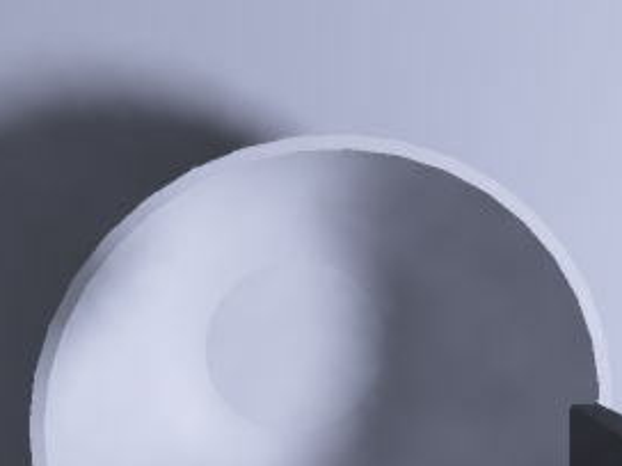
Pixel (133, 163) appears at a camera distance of 8.6 inches.
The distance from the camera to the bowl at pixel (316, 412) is 9.3 inches.
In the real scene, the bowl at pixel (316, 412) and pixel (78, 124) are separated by 4.0 inches, point to point.
